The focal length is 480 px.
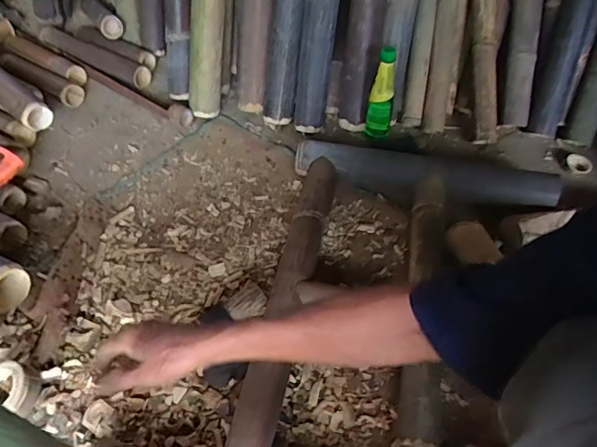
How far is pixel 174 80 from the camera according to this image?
3.636 ft

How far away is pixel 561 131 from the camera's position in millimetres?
1045

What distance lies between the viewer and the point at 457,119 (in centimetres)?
113.3

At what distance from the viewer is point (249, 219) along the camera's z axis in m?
0.91

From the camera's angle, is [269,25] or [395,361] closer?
[395,361]

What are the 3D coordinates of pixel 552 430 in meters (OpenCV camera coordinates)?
(0.124, 0.101, 0.232)

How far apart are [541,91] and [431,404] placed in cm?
76.4

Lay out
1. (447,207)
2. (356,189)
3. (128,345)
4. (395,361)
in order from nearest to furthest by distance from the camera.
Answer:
1. (395,361)
2. (128,345)
3. (447,207)
4. (356,189)

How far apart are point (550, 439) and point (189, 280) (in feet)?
2.15

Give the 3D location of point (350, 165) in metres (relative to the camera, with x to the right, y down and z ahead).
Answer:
(0.101, -0.113, 0.923)

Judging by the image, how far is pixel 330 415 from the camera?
66.7 centimetres

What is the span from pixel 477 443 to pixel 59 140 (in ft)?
3.28

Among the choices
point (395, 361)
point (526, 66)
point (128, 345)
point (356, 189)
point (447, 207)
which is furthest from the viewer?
point (526, 66)

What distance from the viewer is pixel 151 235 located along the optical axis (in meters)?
0.87

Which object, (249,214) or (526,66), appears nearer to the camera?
(249,214)

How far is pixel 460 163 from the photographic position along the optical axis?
958 mm

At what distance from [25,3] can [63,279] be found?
1.03 metres

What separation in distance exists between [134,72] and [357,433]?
0.95 metres

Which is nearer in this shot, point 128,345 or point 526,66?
point 128,345

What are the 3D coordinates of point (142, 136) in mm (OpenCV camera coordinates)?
(-350, -195, 1071)

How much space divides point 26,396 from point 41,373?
4.0 centimetres

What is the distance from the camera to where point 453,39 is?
3.525 ft

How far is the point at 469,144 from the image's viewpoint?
1.06 metres
